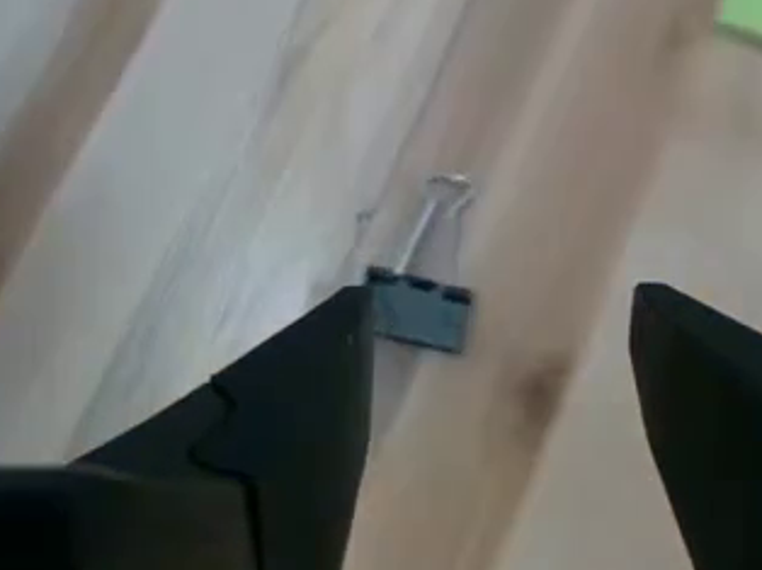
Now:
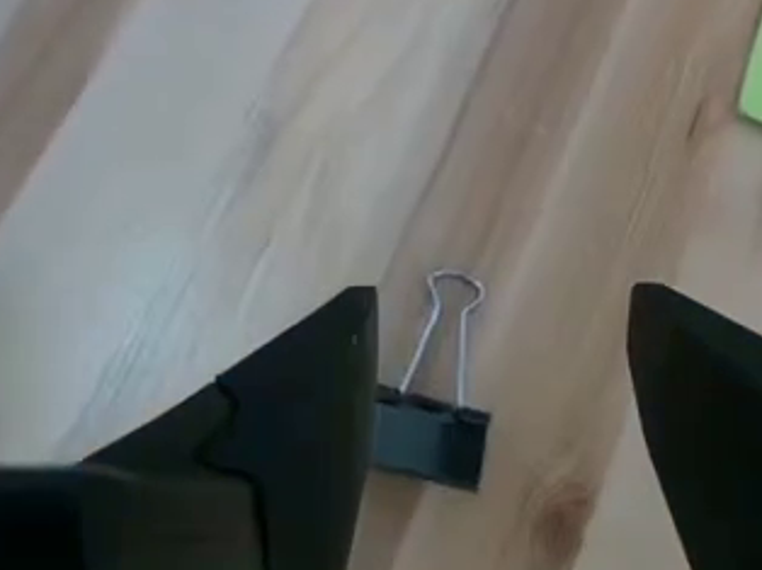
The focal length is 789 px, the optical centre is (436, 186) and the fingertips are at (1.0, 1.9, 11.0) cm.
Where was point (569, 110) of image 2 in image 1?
[553, 30]
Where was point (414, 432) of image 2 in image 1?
[410, 307]
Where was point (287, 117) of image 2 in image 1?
[304, 55]
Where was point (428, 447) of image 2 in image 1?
[422, 319]
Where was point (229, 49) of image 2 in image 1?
[256, 0]
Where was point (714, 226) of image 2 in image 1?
[693, 129]
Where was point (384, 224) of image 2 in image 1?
[387, 136]
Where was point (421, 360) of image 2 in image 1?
[416, 245]
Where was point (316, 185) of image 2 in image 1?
[329, 108]
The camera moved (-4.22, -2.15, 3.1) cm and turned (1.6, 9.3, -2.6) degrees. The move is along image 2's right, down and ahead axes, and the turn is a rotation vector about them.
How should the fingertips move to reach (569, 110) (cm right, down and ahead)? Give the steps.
In image 1: (553, 30)
Lens distortion: small
Without the rotation = (553, 30) rotated by (-1.6, -9.3, 2.6) degrees = (430, 57)
Disparity in x = 430 − 569 = -139 px
Pixels from centre = 430 − 436 = -6 px
Depth = (focal length × move right − pixels from centre × move ahead) ÷ disparity = (789 × (-4.22) − (-6) × 3.1) ÷ (-139) = (-3329.58 − (-18.6)) ÷ (-139) = -3310.98 ÷ (-139) = 23.8 cm
Right of the camera = (x − centre x) × depth ÷ focal length = (569 − 436) × 23.8 ÷ 789 = 4.0 cm
Down from the camera = (y − centre y) × depth ÷ focal length = (110 − 186) × 23.8 ÷ 789 = -2.3 cm
From the fingertips = (right, down, depth) − fingertips = (4.0, -2.3, 23.8) − (1.0, 1.9, 11.0) = (3.0, -4.2, 12.8) cm
If I closed now, would that point be between the fingertips? no
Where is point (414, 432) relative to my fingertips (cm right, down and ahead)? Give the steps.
In image 1: (410, 307)
Lens distortion: small
Without the rotation = (410, 307) rotated by (-1.6, -9.3, 2.6) degrees = (273, 328)
Disparity in x = 273 − 414 = -141 px
Pixels from centre = 273 − 436 = -163 px
Depth = (focal length × move right − pixels from centre × move ahead) ÷ disparity = (789 × (-4.22) − (-163) × 3.1) ÷ (-141) = (-3329.58 − (-505.3)) ÷ (-141) = -2824.28 ÷ (-141) = 20.0 cm
Right of the camera = (x − centre x) × depth ÷ focal length = (414 − 436) × 20.0 ÷ 789 = -0.6 cm
Down from the camera = (y − centre y) × depth ÷ focal length = (432 − 186) × 20.0 ÷ 789 = 6.2 cm
From the fingertips = (right, down, depth) − fingertips = (-0.6, 6.2, 20.0) − (1.0, 1.9, 11.0) = (-1.6, 4.3, 9.0) cm
If I closed now, would that point be between the fingertips? no
